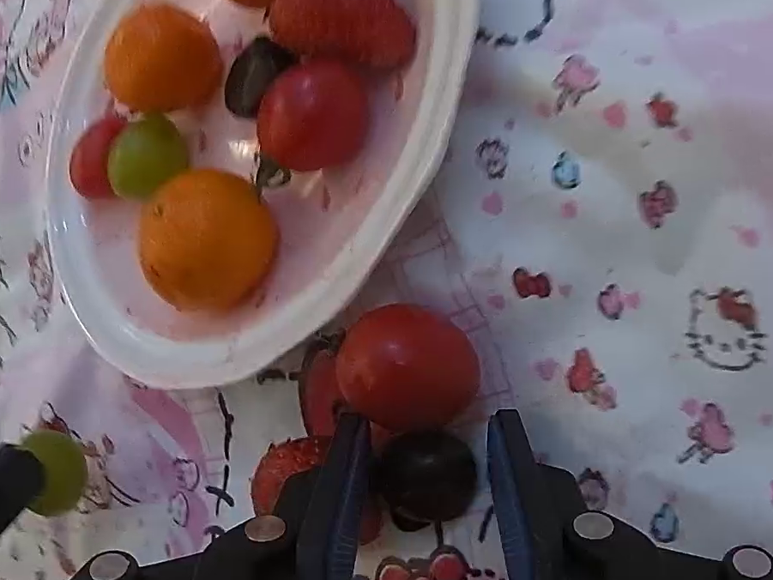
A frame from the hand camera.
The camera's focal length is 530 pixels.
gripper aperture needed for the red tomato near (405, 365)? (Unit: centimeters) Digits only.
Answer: 3.2
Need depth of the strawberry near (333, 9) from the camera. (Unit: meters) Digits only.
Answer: 0.128
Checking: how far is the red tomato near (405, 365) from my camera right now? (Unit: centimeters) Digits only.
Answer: 11.2
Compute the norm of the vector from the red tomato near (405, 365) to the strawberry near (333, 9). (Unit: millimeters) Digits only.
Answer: 97
